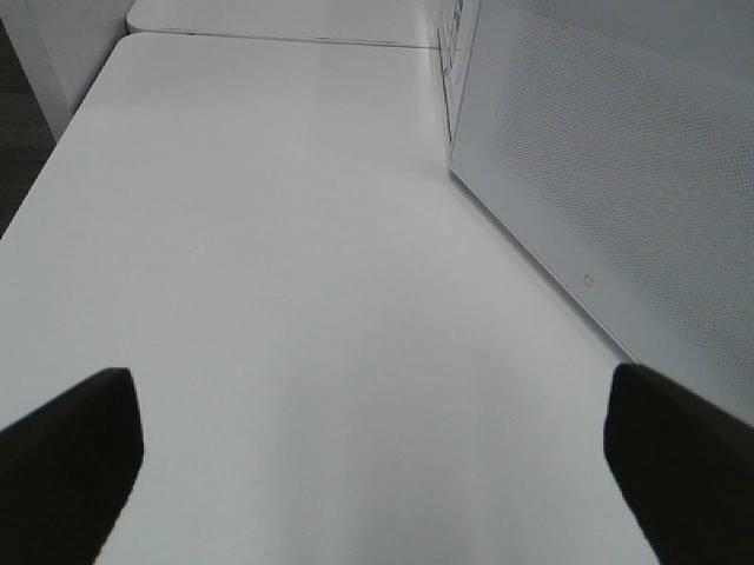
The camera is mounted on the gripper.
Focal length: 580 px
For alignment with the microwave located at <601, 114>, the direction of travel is right.
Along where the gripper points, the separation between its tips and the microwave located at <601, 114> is 24.8 cm.
